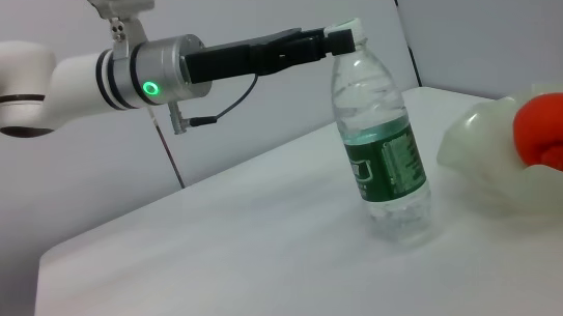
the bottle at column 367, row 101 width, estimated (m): 0.060
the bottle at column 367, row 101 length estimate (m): 0.203
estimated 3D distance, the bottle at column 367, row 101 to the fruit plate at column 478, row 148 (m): 0.144
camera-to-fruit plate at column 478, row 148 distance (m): 0.620
